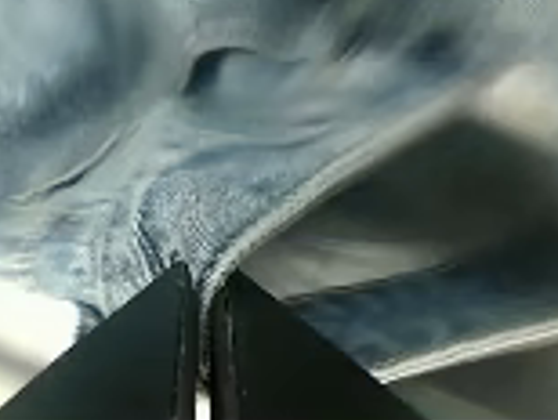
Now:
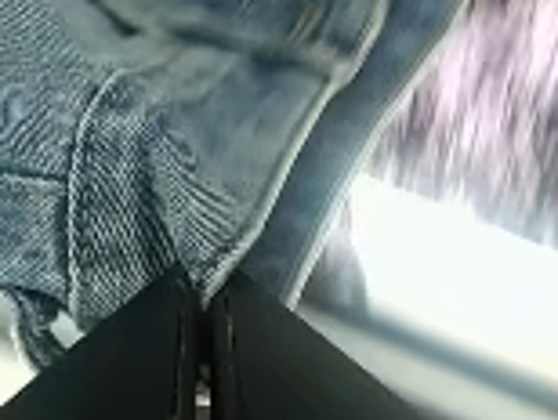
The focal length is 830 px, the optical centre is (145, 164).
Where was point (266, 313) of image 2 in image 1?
on the gripper
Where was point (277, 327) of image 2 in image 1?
on the gripper
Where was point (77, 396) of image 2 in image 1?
on the gripper
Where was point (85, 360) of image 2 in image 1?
on the gripper
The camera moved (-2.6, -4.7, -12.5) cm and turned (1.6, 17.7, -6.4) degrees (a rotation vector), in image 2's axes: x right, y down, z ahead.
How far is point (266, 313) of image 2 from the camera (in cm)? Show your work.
Match in image 1: it moves with the camera, so can't triangulate
Depth ≈ 13.7 cm
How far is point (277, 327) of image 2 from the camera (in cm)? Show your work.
Match in image 1: it moves with the camera, so can't triangulate
Depth ≈ 13.1 cm
